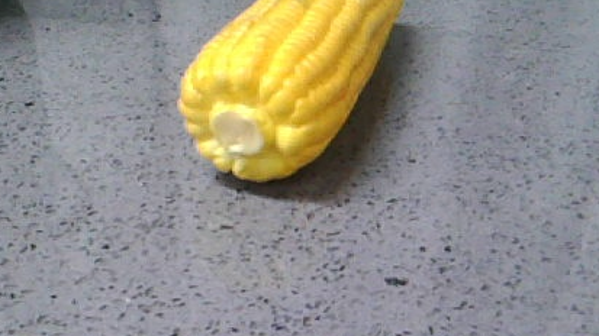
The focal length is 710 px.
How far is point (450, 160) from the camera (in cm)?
25.3
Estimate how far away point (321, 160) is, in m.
0.251
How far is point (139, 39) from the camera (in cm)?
33.1
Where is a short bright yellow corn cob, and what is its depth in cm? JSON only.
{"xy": [270, 89], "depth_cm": 21.0}
